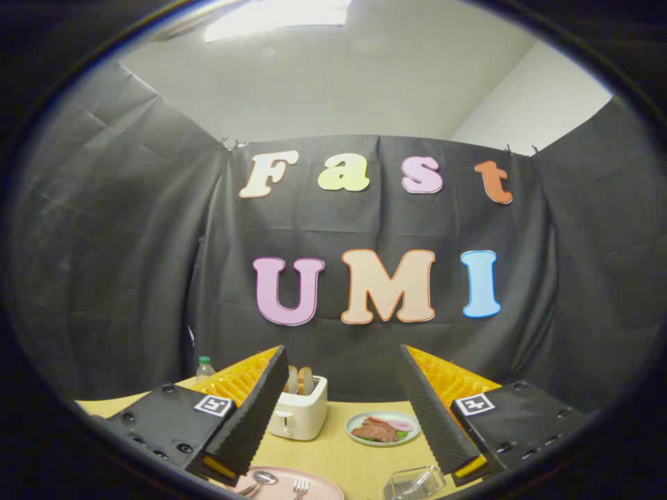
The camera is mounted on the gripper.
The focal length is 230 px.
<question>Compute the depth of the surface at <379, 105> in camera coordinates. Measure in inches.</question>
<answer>Looks like 78.9 inches.</answer>
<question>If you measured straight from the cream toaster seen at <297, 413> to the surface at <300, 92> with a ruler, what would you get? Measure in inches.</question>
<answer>Best guess: 106.8 inches.</answer>
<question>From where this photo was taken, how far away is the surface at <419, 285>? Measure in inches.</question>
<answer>Somewhere near 30.5 inches.</answer>
